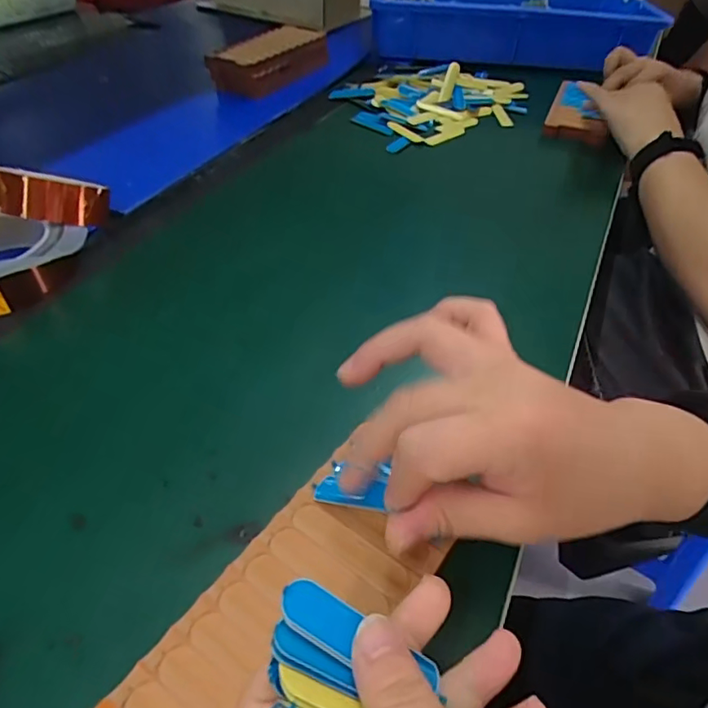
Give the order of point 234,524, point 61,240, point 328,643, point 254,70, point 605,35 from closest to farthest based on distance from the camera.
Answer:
point 328,643 → point 234,524 → point 61,240 → point 254,70 → point 605,35

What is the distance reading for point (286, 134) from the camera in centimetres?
59.1

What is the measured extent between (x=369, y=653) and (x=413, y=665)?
0.046 ft

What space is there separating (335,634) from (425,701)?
34mm

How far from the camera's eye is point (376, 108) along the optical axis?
2.110ft

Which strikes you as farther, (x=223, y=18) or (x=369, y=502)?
(x=223, y=18)

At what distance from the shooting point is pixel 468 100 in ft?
2.212

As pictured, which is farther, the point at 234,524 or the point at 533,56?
the point at 533,56

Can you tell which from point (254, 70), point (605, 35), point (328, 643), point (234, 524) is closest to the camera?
point (328, 643)

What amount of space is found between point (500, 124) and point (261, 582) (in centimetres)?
60.5

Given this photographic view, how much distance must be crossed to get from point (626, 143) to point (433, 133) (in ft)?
0.670

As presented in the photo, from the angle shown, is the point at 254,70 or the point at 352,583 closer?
the point at 352,583

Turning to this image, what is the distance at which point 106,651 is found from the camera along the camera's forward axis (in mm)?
225

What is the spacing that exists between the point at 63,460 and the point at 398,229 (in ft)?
1.364

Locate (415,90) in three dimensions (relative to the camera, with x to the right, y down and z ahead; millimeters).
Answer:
(78, -336, 671)

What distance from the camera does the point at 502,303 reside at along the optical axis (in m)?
0.609

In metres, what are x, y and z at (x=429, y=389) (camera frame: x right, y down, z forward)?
(0.031, 0.015, 0.219)

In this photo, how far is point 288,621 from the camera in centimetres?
17.0

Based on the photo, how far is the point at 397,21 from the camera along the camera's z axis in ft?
2.590

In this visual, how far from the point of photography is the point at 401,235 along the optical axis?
1.935 ft

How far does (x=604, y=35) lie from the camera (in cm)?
80.7

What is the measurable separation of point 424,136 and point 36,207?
409mm

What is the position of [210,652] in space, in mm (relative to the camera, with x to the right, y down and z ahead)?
(-57, 119, 211)
